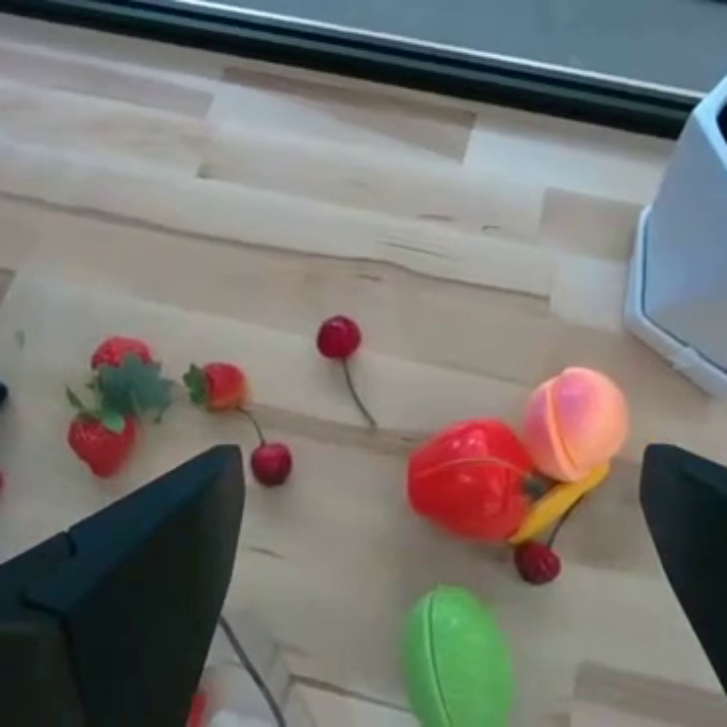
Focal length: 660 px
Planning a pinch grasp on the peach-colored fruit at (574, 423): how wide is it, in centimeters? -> 5.5 centimeters
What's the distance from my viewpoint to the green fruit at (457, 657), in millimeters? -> 287 millimeters
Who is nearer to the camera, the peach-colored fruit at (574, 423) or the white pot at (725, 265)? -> the white pot
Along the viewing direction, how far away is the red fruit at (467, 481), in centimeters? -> 30.7 centimeters
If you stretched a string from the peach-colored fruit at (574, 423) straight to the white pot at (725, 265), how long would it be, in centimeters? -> 10.0 centimeters
